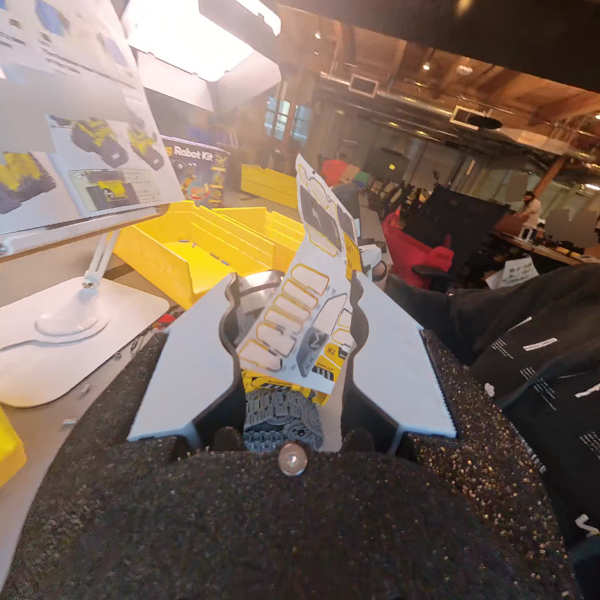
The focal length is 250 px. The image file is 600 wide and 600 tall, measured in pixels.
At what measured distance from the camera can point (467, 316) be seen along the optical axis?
17.05 inches

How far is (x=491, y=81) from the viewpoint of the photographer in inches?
172.06

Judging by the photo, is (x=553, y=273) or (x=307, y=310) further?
(x=553, y=273)

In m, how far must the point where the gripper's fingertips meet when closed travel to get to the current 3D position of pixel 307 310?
0.035

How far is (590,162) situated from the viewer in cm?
468.6

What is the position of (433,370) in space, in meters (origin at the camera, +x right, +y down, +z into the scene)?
(0.041, 0.022, 0.077)

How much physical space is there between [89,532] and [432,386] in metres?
0.082

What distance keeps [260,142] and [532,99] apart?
5.239 m

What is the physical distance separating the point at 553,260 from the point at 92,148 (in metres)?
4.052

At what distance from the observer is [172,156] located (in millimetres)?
607

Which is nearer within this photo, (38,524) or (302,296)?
(38,524)

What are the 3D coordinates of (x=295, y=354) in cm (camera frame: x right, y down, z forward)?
(-0.3, 4.0, 18.1)

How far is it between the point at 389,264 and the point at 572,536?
686 mm

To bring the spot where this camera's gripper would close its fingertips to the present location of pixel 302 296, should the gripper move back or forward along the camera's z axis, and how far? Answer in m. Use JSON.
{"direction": "forward", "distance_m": 0.024}

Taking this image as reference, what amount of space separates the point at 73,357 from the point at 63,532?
0.349 m

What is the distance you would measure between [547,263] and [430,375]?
3993 mm

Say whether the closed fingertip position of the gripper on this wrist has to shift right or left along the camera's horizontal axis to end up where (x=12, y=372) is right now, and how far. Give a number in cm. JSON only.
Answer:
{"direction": "left", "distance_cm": 31.0}

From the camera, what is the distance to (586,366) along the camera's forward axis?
25.5cm

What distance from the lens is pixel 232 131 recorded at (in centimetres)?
72.8

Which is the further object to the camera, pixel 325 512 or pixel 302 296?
pixel 302 296

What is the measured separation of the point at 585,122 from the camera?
14.716 feet

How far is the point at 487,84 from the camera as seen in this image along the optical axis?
451.7cm

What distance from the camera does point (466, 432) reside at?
2.41 inches

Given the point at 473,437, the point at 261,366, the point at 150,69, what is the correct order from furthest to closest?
the point at 150,69
the point at 261,366
the point at 473,437

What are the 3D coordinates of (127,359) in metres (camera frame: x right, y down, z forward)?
(-0.224, 0.077, 0.327)

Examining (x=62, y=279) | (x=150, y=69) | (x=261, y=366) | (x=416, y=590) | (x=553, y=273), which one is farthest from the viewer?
(x=150, y=69)

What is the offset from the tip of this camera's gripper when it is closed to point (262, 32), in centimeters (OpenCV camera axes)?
(-7.0, -47.8, 31.0)
